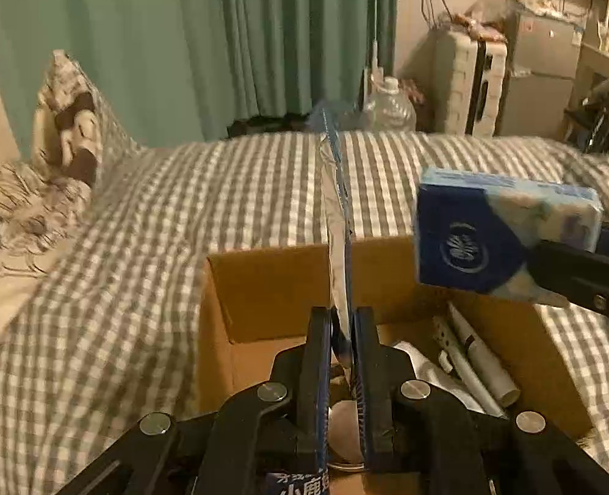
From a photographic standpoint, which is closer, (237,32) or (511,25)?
(511,25)

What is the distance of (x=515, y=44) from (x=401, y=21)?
0.648 metres

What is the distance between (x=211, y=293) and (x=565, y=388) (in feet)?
0.788

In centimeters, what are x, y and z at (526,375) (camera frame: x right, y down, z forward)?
(15.2, 9.2, 21.8)

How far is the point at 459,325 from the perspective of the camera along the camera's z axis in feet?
0.958

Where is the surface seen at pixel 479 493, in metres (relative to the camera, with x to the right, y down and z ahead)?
(0.027, 0.041, 0.047)

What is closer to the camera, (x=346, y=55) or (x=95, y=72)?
(x=95, y=72)

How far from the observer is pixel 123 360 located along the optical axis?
0.946ft

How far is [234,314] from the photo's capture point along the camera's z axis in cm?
29.4

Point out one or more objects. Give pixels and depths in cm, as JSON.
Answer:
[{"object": "blue-labelled bottle", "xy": [301, 492], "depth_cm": 17.4}, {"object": "open cardboard box", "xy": [255, 287], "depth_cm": 27.7}, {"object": "suitcase", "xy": [468, 86], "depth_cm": 149.5}, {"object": "teal blister pack", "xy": [337, 226], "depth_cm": 11.5}]

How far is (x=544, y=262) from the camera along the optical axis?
0.381ft

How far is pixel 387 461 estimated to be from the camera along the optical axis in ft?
0.216

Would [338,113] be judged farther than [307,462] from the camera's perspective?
Yes

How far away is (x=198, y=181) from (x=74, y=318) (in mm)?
262

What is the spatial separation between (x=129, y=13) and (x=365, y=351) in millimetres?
1166

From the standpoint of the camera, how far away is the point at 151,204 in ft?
1.479

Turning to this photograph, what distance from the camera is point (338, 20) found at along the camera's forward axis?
1.784 meters

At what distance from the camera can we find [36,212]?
0.318 m
